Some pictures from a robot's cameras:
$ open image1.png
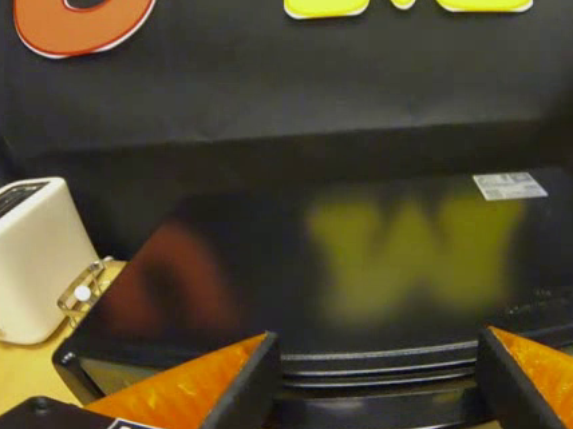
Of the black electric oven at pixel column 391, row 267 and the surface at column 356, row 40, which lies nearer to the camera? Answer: black electric oven at pixel column 391, row 267
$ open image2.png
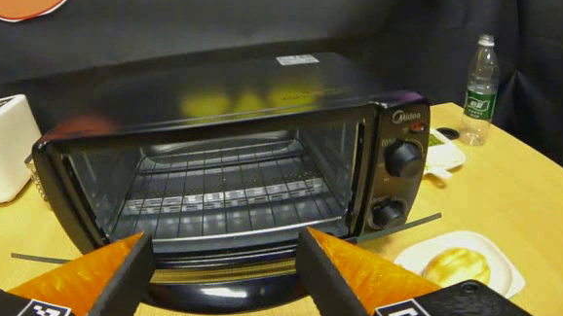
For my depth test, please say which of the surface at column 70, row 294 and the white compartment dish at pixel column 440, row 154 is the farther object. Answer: white compartment dish at pixel column 440, row 154
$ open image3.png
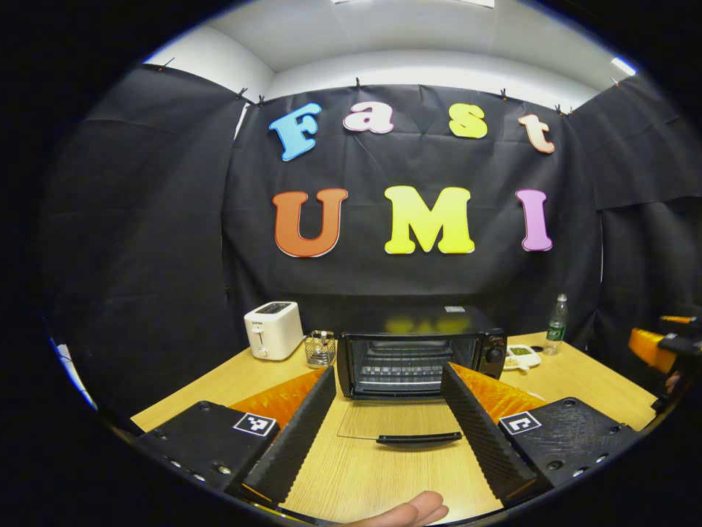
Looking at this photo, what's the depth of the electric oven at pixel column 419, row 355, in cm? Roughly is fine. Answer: 55
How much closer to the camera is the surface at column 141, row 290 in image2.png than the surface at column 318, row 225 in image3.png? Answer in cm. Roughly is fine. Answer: 75
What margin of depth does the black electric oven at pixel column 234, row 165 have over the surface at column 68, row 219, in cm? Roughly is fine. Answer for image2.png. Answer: 19
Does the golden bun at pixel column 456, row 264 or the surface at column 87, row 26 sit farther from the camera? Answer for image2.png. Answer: surface at column 87, row 26
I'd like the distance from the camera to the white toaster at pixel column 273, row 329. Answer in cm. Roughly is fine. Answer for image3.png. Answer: 59
